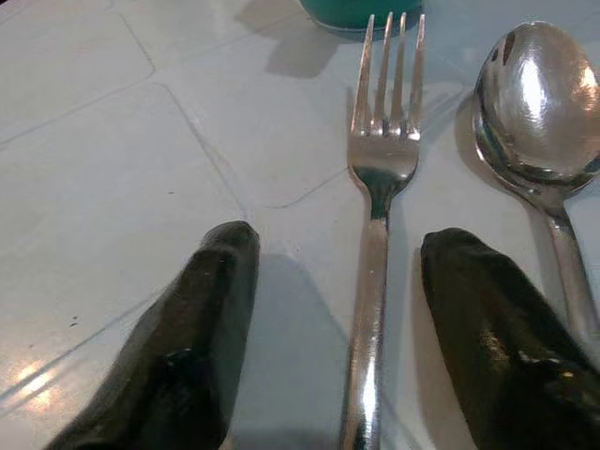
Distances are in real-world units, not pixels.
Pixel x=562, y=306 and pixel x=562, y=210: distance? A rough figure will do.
3cm
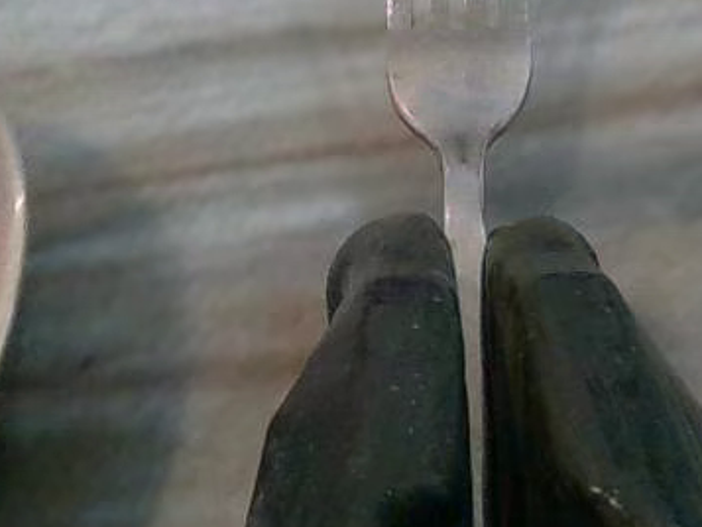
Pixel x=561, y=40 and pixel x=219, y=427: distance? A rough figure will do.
9cm
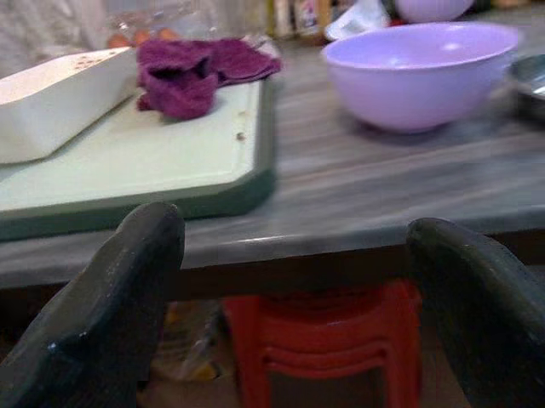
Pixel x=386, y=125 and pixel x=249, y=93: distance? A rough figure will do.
16cm
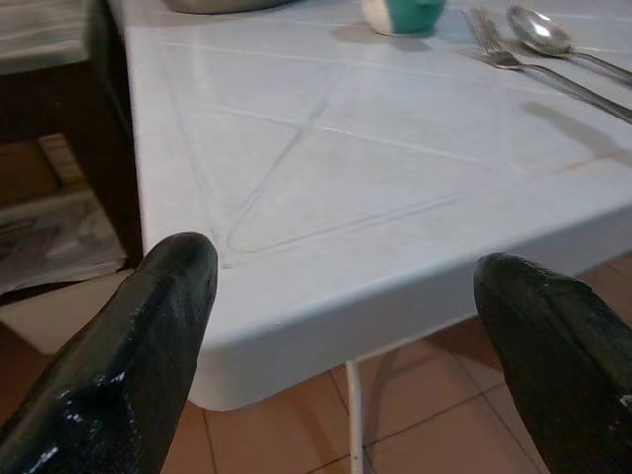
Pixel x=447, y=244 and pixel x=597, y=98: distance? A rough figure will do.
18cm
